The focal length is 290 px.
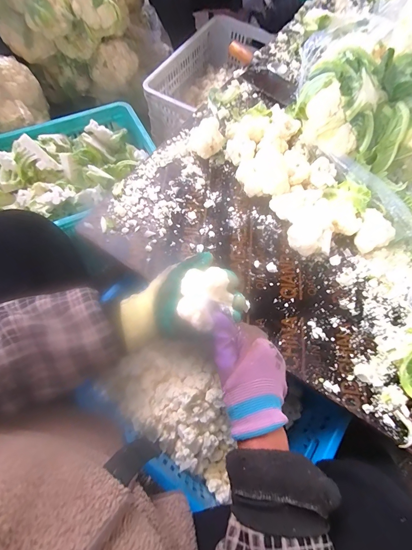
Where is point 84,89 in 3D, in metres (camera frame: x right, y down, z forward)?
(-0.488, -0.743, 1.168)

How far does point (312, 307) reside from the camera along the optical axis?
53.7cm

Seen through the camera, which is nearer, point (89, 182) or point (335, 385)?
point (335, 385)

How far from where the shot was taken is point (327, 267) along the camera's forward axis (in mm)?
574

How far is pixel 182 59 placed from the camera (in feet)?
3.335

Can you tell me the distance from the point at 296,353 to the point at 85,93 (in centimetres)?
128.0

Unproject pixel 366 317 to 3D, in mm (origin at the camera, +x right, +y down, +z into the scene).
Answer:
(296, 78, 538)

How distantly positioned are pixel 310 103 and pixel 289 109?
164 mm

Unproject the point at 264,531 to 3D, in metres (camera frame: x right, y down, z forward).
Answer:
(0.053, 0.233, 0.264)

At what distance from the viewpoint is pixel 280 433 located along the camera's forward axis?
0.307 meters

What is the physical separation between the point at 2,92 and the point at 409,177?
3.895 feet

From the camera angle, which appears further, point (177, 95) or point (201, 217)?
point (177, 95)

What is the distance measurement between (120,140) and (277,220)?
1.878ft

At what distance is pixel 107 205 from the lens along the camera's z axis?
23.81 inches

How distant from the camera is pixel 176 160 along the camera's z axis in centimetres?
66.6

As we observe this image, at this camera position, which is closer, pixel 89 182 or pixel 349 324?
pixel 349 324

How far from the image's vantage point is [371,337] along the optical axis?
521 mm

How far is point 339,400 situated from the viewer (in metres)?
0.471

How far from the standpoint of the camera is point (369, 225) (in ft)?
1.942

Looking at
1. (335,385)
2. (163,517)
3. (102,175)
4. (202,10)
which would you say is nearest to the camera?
(163,517)

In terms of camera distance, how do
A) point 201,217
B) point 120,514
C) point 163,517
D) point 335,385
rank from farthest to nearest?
point 201,217 → point 335,385 → point 163,517 → point 120,514

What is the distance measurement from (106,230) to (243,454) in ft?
1.497

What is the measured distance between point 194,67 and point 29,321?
115.2 cm
